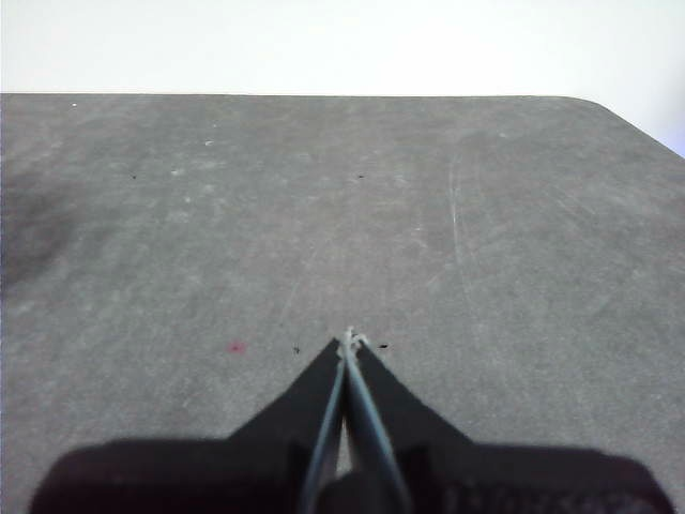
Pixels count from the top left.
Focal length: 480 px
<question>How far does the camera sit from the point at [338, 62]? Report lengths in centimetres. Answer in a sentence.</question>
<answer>The depth of the point at [338, 62] is 69.6 centimetres.</answer>
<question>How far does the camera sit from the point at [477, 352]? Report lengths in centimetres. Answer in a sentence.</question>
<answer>The depth of the point at [477, 352] is 29.9 centimetres.</answer>
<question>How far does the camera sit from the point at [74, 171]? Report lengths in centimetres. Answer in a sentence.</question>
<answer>The depth of the point at [74, 171] is 48.7 centimetres.</answer>
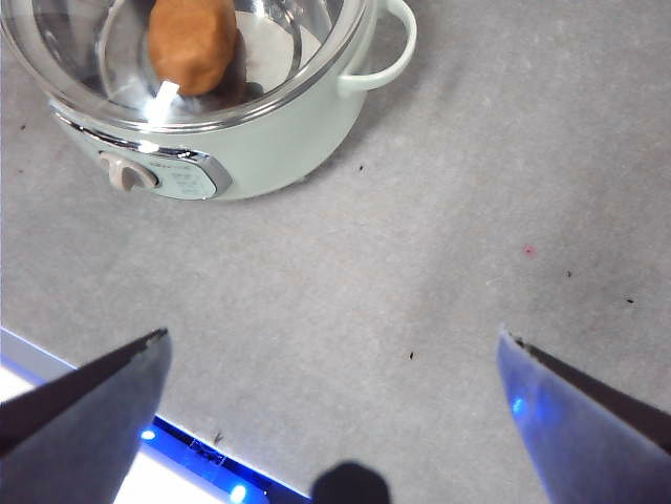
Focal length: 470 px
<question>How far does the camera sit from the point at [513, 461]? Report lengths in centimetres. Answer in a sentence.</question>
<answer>The depth of the point at [513, 461] is 6.1 centimetres.</answer>
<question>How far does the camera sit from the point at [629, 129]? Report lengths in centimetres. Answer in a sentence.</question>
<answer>The depth of the point at [629, 129] is 43.2 centimetres.</answer>
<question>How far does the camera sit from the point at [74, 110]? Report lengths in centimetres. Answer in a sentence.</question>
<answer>The depth of the point at [74, 110] is 28.4 centimetres.</answer>
